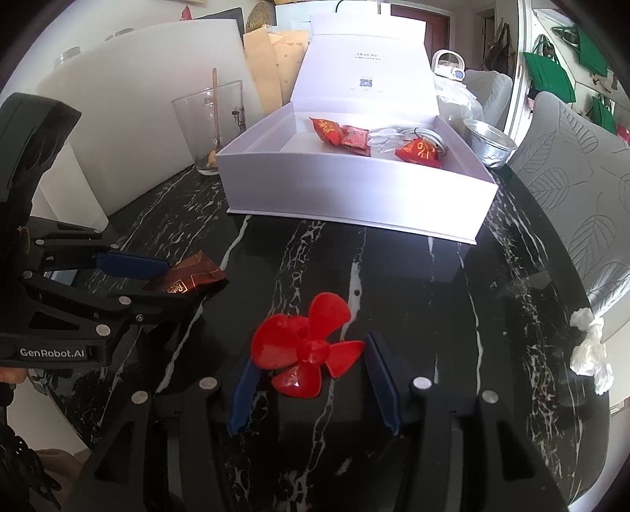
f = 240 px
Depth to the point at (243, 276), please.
16.2 centimeters.
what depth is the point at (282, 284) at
15.6 centimeters.
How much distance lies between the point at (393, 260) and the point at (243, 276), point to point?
10.5 centimeters.
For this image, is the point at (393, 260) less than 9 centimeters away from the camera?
No.
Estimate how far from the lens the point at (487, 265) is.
15.8 centimeters.
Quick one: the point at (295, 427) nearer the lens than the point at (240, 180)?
Yes.
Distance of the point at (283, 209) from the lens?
19.5 centimeters.
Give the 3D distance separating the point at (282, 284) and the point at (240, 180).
9.4 centimeters.
